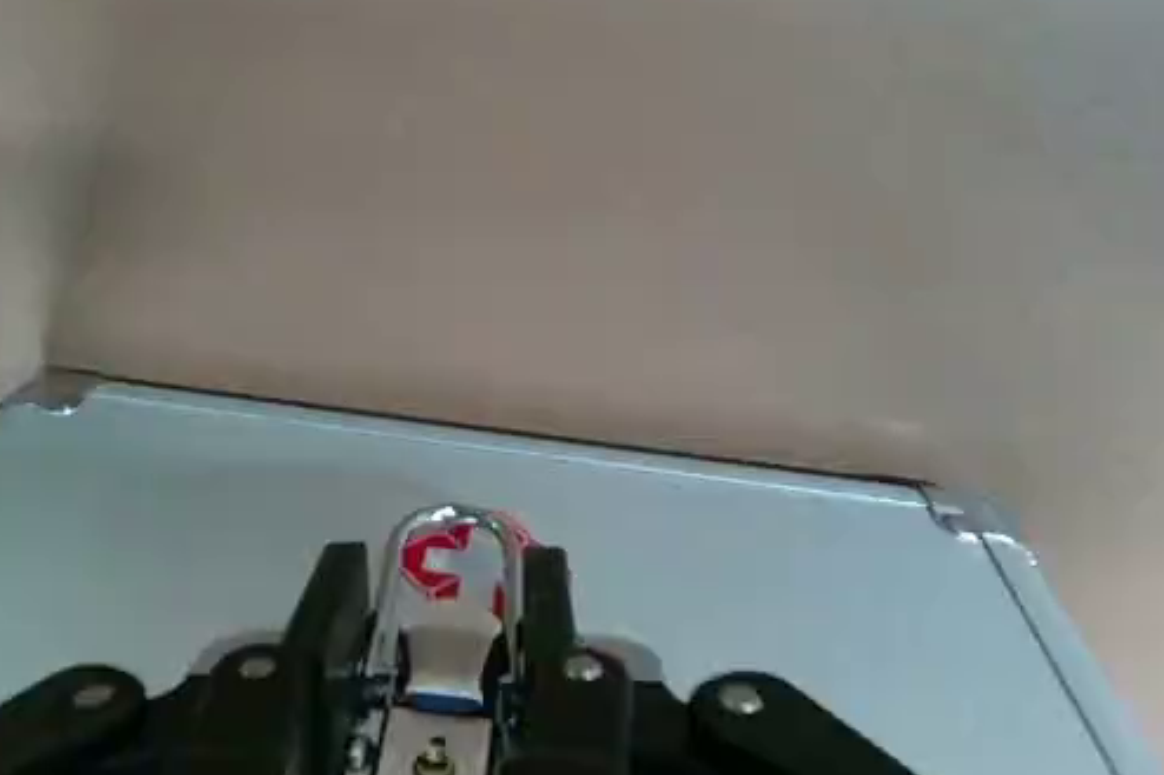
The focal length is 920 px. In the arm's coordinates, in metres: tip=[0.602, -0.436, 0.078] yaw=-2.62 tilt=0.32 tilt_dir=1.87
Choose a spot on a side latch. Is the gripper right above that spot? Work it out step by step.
Side latch: at (441, 740)
Spot straight below the gripper: (448, 594)
Error right in the picture ≈ 0.002 m
Error up in the picture ≈ -0.004 m
Picture right, in the arm's axes = (cos(yaw), sin(yaw)) = (cos(-2.62), sin(-2.62)) = (-0.867, -0.498)
Picture up, in the arm's axes = (-sin(yaw), cos(yaw)) = (0.498, -0.867)
Move = error right × picture right + error up × picture up = 0.002 × (-0.867, -0.498) + (-0.004) × (0.498, -0.867) = (-0.004, 0.002) m
Goal = tip + move = (0.602, -0.436) + (-0.004, 0.002) = (0.598, -0.434) m
Length of the move = √((-0.004)² + 0.002²) = 0.004 m
Lined up (within 0.02 m)? 0.004 < 0.02, so yes
